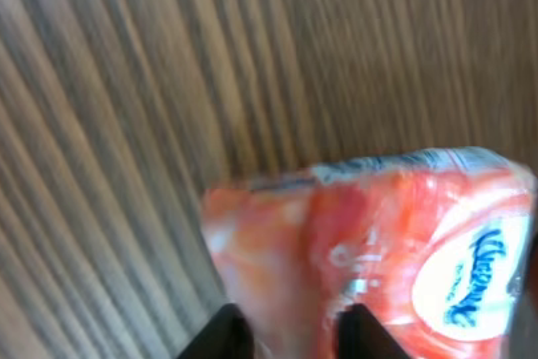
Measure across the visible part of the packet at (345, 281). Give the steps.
True span ≈ 6.5 cm
Edges: (239, 306), (526, 241)
Span in pixels = √((526 − 239)² + (306 − 241)²) = 294 px
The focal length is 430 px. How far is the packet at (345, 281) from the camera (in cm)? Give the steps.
Distance = focal length × true span / span in pixels = 430 × 6.5 / 294 = 9.5 cm
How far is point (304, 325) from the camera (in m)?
0.09
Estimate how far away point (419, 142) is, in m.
0.11
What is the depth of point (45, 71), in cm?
10.2
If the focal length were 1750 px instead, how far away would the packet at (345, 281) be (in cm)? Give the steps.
Distance = focal length × true span / span in pixels = 1750 × 6.5 / 294 = 38.7 cm
